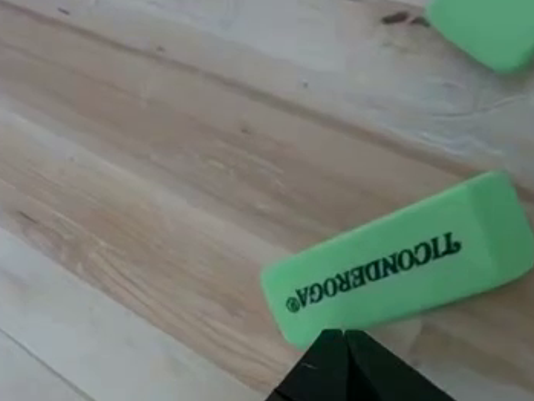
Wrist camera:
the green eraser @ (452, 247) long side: 0.059m
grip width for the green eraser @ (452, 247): 0.020m
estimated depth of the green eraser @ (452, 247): 0.098m
